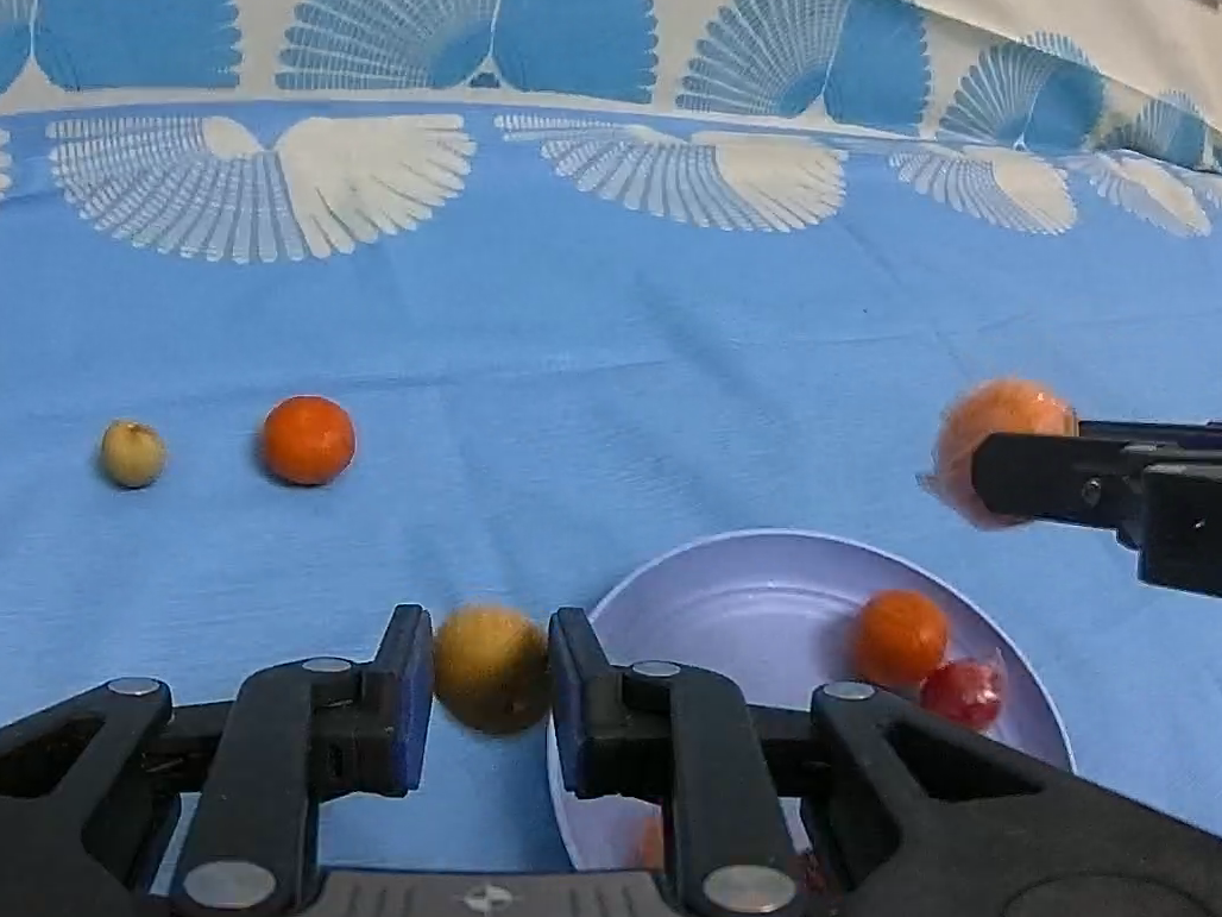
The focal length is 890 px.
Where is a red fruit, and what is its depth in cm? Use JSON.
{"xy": [968, 692], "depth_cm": 28.0}
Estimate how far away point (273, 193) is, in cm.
50.8
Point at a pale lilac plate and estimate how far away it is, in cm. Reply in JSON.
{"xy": [736, 592], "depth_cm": 32.8}
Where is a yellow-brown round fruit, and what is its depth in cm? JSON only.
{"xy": [491, 666], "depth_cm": 14.0}
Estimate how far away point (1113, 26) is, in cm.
74.5
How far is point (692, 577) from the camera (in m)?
0.321
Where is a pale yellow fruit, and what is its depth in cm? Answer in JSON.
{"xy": [131, 453], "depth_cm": 33.1}
